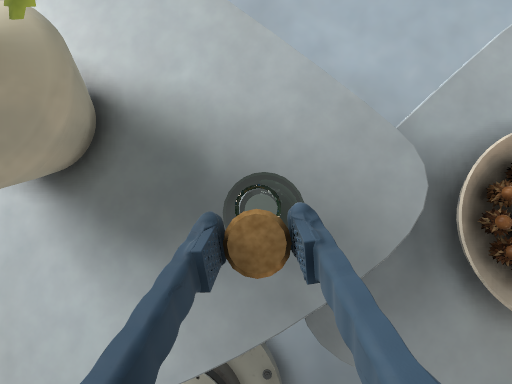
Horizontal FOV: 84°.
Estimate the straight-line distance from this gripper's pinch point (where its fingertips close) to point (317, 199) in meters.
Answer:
0.24

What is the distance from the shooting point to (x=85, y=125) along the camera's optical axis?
1.253ft

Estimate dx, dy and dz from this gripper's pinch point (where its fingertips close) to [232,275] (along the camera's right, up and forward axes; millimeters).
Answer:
(-34, -93, 224)

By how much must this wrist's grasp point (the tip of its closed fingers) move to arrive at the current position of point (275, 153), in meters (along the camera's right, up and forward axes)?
(0.028, 0.081, 0.240)

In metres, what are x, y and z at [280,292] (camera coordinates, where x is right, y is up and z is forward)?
(0.034, -0.139, 0.391)

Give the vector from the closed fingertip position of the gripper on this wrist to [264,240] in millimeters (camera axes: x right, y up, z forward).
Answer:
(4, -3, -14)

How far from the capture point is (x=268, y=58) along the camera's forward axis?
0.43 metres

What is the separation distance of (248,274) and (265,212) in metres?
0.04

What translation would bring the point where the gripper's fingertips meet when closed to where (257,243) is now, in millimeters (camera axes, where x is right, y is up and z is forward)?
(0, -4, -14)

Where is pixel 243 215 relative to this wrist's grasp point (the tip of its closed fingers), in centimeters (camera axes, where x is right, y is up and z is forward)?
(-0.8, 1.1, -1.1)

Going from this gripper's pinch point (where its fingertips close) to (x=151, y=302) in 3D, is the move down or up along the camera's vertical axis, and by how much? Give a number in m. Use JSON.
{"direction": "down", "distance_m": 0.017}

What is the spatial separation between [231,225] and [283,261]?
0.118 ft

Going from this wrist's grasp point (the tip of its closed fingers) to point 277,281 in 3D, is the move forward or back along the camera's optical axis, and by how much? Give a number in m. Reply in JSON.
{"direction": "forward", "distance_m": 0.218}

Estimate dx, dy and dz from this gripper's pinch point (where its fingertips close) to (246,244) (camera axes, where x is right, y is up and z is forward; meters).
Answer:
(-0.006, -0.005, -0.014)

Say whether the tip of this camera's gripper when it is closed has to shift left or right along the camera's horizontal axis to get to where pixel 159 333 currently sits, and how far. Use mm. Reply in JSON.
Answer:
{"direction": "left", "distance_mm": 36}

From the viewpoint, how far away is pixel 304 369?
0.80 metres

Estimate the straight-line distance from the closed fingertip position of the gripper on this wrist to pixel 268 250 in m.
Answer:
0.02

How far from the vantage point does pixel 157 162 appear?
0.43m

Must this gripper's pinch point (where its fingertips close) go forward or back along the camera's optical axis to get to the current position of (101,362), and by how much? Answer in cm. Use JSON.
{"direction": "back", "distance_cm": 9.0}

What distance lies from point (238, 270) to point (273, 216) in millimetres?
37
